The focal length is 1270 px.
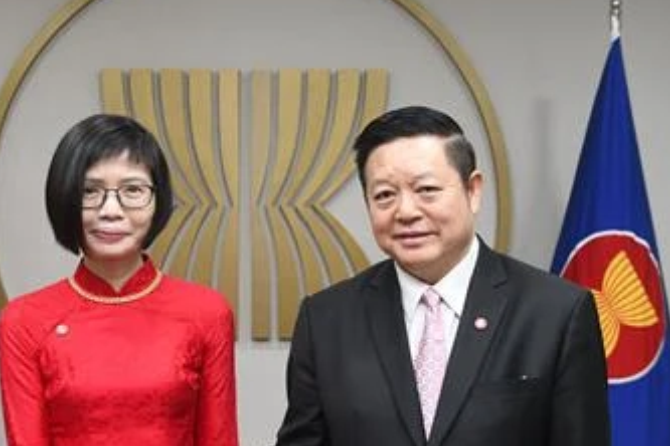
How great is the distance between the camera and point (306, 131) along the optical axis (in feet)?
14.2

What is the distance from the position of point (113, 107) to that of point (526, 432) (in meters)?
2.78

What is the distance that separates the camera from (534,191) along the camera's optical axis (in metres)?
4.45

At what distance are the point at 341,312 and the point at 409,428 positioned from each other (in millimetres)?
221

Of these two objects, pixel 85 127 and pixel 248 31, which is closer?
pixel 85 127

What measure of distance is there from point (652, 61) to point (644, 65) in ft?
0.10

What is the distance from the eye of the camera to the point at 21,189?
14.2 feet

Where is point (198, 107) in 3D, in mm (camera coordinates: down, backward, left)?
(-389, -4302, 462)

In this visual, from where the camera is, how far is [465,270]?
1870 millimetres

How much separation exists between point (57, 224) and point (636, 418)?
249cm

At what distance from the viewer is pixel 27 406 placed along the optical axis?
1.98 m

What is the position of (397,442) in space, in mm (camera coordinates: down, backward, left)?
(310, -1786, -88)

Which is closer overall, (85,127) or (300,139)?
(85,127)

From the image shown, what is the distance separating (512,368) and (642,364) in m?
2.35

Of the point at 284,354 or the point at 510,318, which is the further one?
the point at 284,354

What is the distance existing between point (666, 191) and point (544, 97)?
1.80 feet

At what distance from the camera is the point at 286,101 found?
14.2ft

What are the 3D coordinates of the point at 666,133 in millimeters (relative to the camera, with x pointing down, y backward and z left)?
(-309, -4515, -1153)

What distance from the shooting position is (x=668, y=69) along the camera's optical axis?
178 inches

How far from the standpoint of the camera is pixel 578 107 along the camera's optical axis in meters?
4.47

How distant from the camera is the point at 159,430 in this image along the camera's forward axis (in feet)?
6.54
